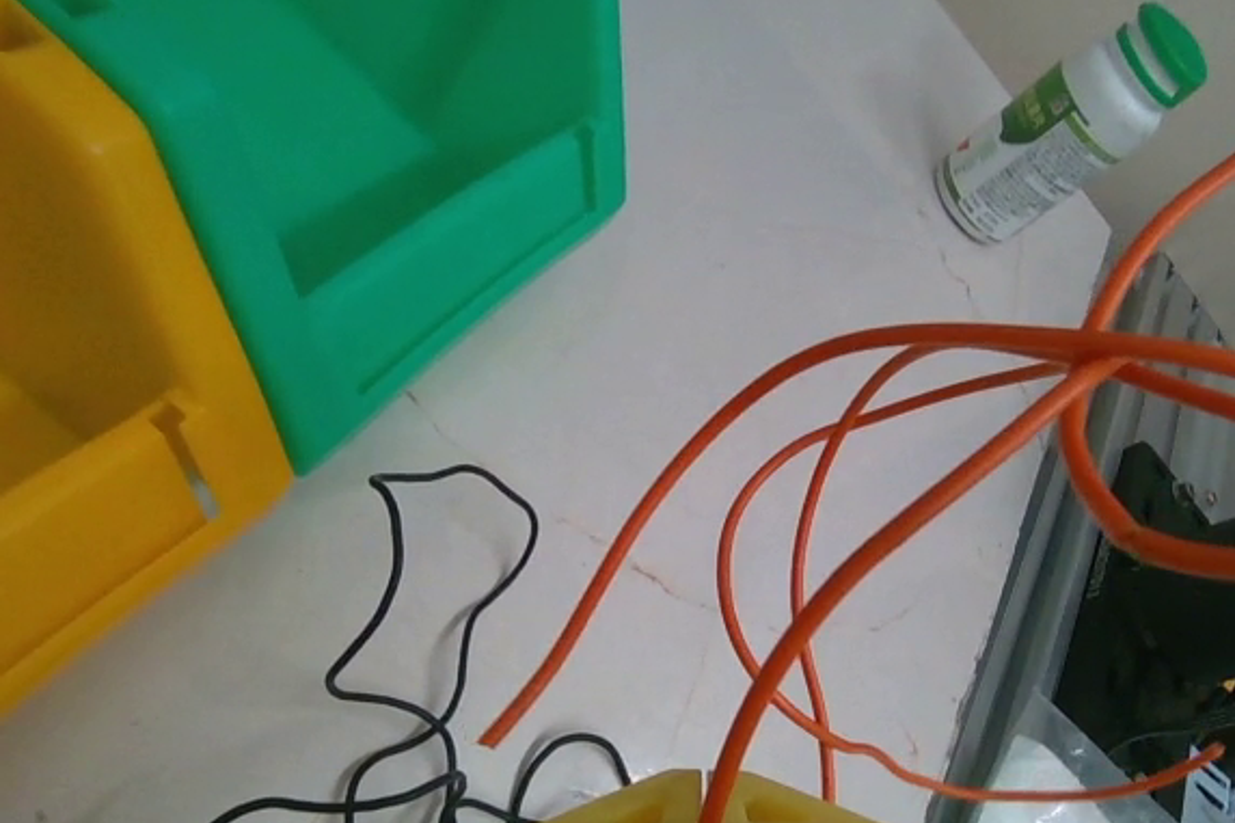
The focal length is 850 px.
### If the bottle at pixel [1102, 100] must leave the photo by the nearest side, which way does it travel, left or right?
Right

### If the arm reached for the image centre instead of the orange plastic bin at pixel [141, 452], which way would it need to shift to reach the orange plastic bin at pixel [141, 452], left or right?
Left

